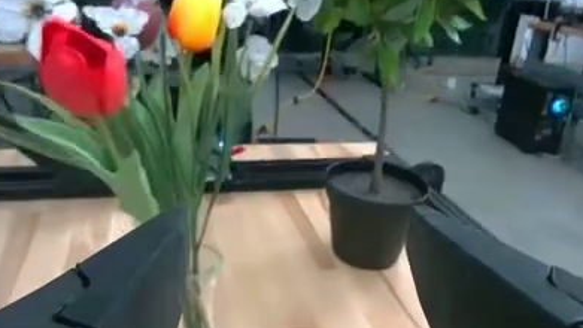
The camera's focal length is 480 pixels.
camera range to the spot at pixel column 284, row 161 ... 0.802 meters
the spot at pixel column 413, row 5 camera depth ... 0.406 meters
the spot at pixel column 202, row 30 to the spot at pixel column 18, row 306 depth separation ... 0.210 meters
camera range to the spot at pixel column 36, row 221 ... 0.604 meters
